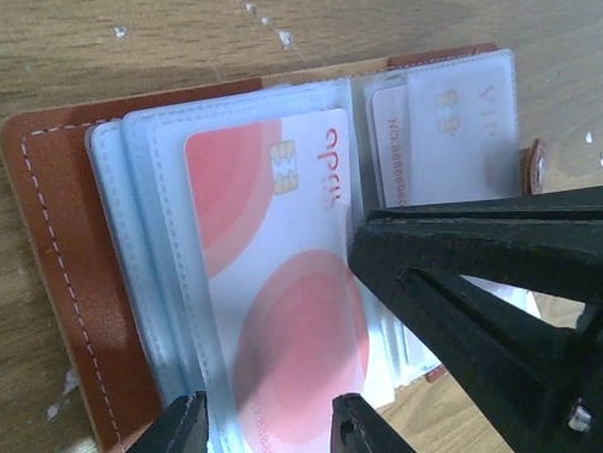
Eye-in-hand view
(1) Pixel [535, 103] — depth? Answer in centimetres. Round it. Reply in plain English.
Solution: Looks like 21cm.
(2) How far does the camera sit from pixel [270, 265]? Answer in centimetres. Round it. Reply in plain English.
Solution: Approximately 11cm.
(3) Can you measure pixel [364, 228] to pixel [270, 265]? Answer in centimetres. Round it. Reply in plain English.
Solution: Just about 3cm.
(4) What's the z-distance of pixel [364, 228] from the camera? Answer in centimetres. Round it. Reply in plain English.
Solution: Close to 13cm.
(5) Determine whether pixel [144, 448] is positioned farther from the camera than pixel [269, 139]. (yes/no)
Solution: no
(6) What's the distance from my viewpoint to pixel [158, 78]? Answer in centimetres. Round it. Reply in plain English.
Solution: Around 10cm.
(7) What is the distance between the camera and pixel [228, 314]? Answer in centimetres. Round it. Reply in plain English.
Solution: Maybe 10cm.
